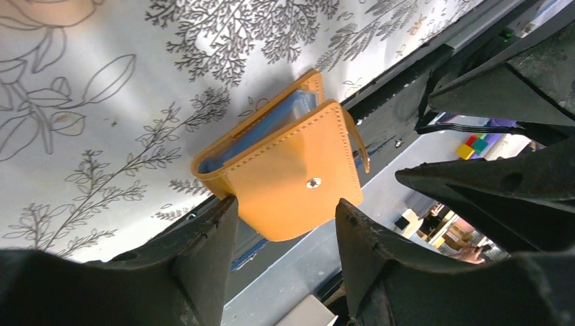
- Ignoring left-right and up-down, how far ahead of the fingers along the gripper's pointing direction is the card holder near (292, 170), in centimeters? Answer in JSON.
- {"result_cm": 1.3}
